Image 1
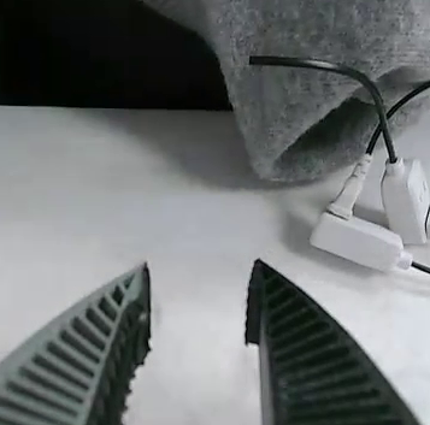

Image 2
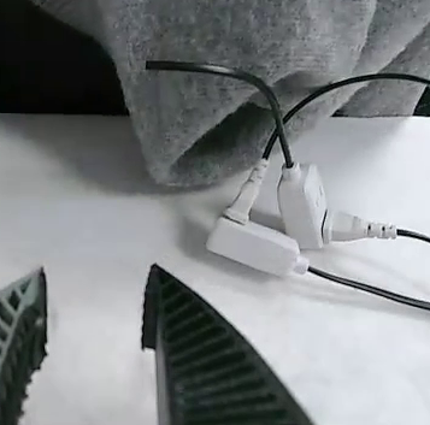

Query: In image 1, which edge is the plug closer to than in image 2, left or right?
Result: right
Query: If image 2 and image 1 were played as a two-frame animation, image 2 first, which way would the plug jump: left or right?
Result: right
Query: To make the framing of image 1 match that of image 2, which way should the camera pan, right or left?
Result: right
